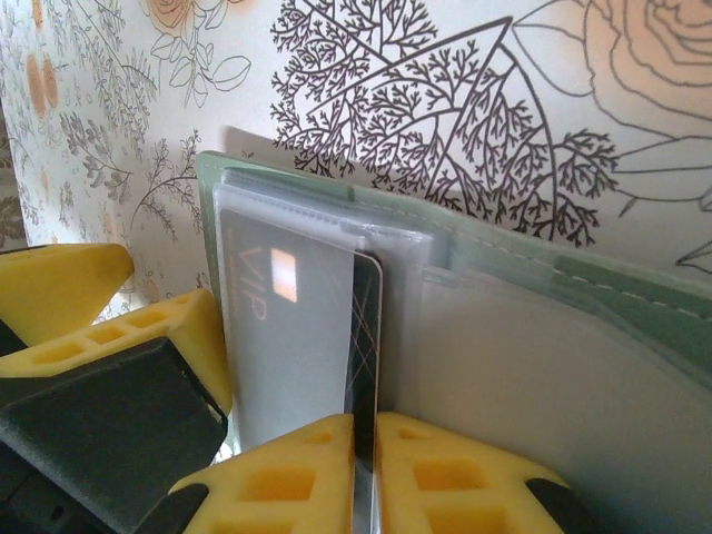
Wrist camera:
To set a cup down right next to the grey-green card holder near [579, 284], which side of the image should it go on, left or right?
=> Right
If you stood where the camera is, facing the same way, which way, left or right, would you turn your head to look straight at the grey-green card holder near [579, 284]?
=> Right
